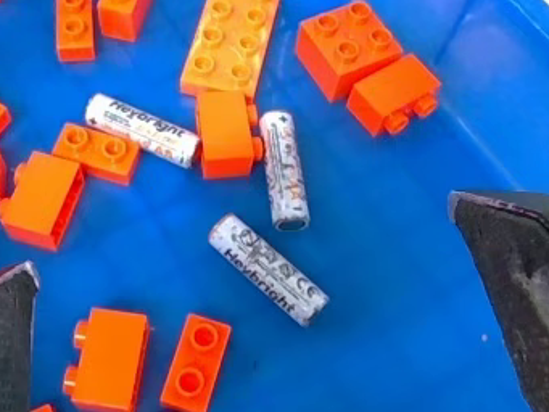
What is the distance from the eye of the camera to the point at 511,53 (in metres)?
0.232

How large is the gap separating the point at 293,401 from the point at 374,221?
0.077 metres

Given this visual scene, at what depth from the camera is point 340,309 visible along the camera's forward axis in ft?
0.764

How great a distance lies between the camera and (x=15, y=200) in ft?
0.697

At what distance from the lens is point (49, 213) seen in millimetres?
213

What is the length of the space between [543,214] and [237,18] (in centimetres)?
21.4

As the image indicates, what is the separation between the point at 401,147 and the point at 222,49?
0.273ft

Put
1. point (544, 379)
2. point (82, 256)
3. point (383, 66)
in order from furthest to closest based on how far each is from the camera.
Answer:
point (383, 66) > point (82, 256) > point (544, 379)

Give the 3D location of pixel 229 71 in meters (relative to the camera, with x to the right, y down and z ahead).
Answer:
(-0.018, -0.054, 0.255)

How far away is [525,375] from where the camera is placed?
88mm

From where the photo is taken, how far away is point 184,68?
0.256m

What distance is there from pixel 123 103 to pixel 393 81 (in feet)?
0.347

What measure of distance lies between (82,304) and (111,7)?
0.123 meters

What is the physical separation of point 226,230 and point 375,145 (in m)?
0.076

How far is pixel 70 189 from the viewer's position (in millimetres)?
221

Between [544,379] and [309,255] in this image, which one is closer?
[544,379]

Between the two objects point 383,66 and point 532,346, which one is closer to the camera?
point 532,346

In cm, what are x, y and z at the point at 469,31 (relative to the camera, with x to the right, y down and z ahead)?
(7.0, -6.3, 24.3)

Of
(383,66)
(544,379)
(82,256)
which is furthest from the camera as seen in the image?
(383,66)

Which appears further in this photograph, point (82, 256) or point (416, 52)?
point (416, 52)

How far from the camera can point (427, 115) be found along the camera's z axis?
0.269 metres

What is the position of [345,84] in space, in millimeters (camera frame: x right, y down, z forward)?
(28, -49, 262)

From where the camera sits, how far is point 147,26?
273 millimetres
